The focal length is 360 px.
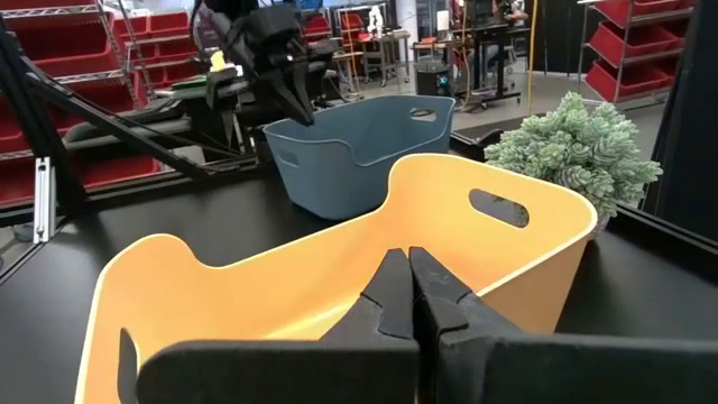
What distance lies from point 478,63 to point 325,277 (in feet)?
15.545

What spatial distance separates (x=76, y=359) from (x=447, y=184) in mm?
369

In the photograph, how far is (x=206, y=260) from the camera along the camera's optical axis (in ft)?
1.455

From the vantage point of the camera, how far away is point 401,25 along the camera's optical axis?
479.9 centimetres

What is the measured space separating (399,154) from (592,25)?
4.975 m

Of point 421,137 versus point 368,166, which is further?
point 421,137

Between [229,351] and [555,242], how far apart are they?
0.260 meters

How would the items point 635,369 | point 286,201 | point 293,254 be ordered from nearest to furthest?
point 635,369 → point 293,254 → point 286,201

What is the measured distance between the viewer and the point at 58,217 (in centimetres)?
63.5

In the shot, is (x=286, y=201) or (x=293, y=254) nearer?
(x=293, y=254)

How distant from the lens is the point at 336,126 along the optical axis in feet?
2.120

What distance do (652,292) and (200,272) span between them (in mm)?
368

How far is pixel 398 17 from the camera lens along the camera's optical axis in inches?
187.68

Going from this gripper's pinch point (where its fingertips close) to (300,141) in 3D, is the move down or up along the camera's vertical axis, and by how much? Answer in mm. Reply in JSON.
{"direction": "up", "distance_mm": 95}

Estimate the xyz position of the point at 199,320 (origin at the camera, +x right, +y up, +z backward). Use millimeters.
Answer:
(-121, -86, -266)

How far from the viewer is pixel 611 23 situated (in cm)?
377.0

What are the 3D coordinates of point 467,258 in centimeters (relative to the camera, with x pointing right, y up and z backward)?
(9.4, -4.9, -32.8)

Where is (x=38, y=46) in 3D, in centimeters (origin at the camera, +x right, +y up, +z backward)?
(-165.4, 80.1, -183.9)

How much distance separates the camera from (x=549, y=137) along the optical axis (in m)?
0.352

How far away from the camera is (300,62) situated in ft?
1.564

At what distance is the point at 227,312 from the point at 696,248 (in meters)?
0.408

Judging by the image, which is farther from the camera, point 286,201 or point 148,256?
point 286,201

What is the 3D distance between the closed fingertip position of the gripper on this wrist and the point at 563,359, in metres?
0.076

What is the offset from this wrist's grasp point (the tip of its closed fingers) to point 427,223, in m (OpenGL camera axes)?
(0.051, -0.001, -0.239)

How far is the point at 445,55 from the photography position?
173.82 inches

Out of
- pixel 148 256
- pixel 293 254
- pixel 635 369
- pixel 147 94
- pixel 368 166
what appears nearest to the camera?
pixel 635 369

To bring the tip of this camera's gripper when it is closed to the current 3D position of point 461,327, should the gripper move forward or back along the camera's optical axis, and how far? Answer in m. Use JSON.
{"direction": "back", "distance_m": 0.048}
